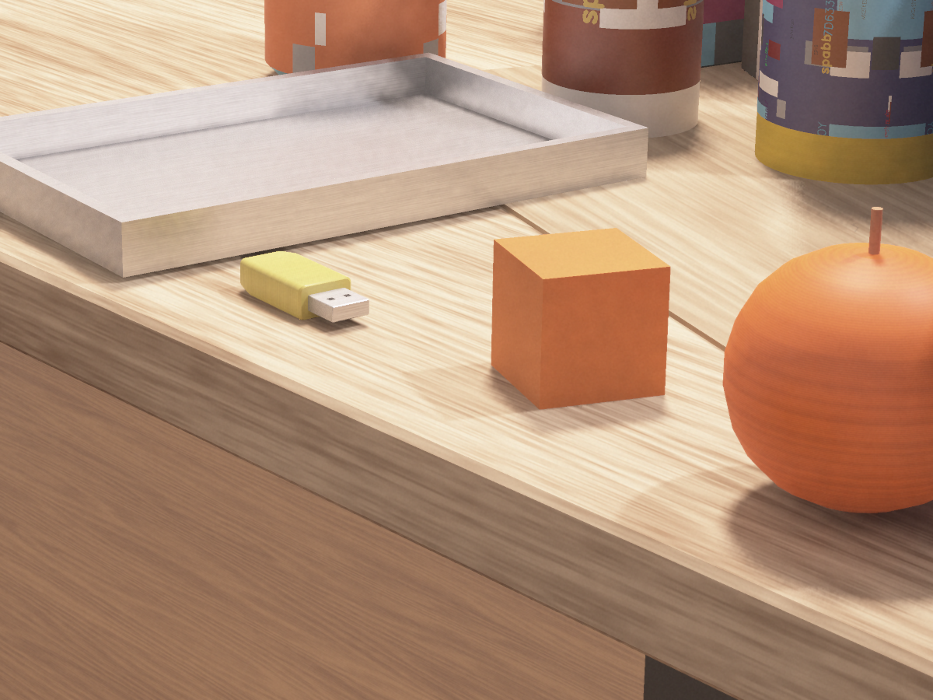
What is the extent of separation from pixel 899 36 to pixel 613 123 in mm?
94

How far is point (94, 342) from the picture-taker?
2.409ft

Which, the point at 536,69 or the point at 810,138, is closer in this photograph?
the point at 810,138

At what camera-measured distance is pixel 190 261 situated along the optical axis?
0.752 m

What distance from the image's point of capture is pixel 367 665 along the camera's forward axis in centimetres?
211.3

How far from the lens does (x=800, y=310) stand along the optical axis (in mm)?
569

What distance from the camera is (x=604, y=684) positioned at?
6.851ft

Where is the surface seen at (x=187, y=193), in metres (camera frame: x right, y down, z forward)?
(-0.085, -0.048, 0.809)

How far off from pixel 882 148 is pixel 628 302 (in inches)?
8.41

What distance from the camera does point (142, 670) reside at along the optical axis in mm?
2099

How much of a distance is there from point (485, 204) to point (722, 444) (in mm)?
196

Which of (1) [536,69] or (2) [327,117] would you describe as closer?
(2) [327,117]

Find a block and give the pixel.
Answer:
(579, 317)

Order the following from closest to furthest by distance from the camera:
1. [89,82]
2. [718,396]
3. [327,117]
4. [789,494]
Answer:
[789,494] → [718,396] → [327,117] → [89,82]

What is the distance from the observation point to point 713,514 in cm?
59.4

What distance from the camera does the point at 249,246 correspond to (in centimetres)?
76.3

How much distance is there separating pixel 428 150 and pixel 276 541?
4.937 ft

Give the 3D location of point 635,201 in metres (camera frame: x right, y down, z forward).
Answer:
(0.052, -0.046, 0.819)
